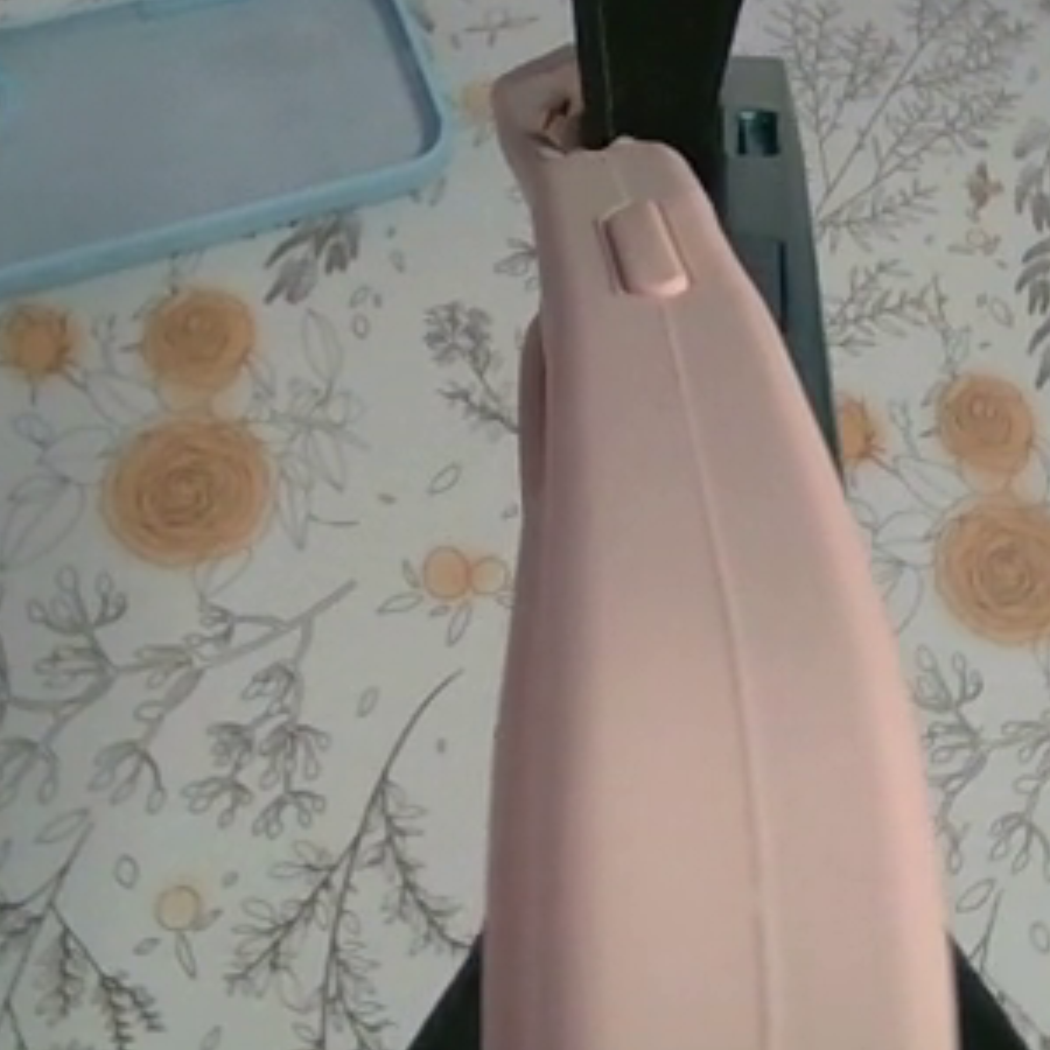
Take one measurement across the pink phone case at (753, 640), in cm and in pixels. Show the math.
True span ≈ 1.6 cm
Endpoints: (512, 640), (894, 640)
Span in the image = 894 − 512 = 382 px
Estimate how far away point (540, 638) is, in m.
0.063
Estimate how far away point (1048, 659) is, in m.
0.374
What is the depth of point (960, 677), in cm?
36.9
